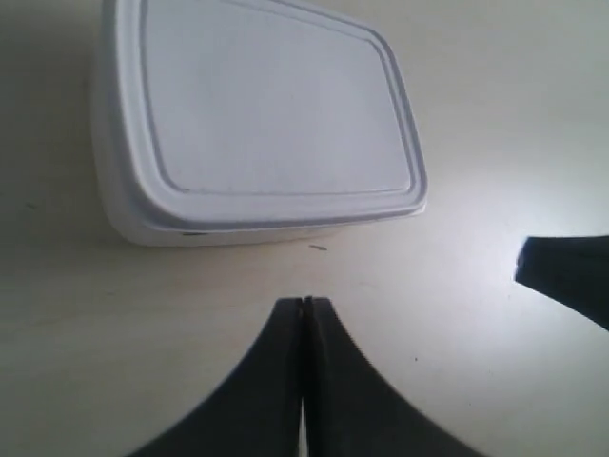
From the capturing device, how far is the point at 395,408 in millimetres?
71

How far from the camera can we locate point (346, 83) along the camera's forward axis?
0.275 m

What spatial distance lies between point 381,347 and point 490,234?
170 mm

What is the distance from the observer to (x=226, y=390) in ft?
0.246

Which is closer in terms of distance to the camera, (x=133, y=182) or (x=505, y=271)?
(x=133, y=182)

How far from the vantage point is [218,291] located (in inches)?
10.27

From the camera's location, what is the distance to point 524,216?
0.456m

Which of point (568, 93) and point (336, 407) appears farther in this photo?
point (568, 93)

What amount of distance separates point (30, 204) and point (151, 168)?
0.248ft

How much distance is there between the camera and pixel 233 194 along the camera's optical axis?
20.7 centimetres

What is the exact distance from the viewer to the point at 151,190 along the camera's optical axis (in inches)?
7.43

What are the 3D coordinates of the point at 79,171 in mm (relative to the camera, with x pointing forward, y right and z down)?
(242, -114, -18)

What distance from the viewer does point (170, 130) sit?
20.3cm

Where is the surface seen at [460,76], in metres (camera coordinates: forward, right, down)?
(0.477, 0.159, -0.132)

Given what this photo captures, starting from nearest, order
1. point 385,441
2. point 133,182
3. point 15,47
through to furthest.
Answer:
1. point 385,441
2. point 133,182
3. point 15,47

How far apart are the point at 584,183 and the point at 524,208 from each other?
144mm

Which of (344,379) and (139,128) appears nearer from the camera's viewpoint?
(344,379)

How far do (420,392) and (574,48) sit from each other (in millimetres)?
582

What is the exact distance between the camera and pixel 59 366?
210 millimetres

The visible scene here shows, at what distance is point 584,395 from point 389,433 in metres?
0.443

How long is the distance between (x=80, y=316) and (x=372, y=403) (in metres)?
0.188

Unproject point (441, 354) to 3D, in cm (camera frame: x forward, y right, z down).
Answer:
(33.8, 9.9, 10.6)

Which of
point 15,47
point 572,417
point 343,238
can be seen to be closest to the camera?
point 15,47
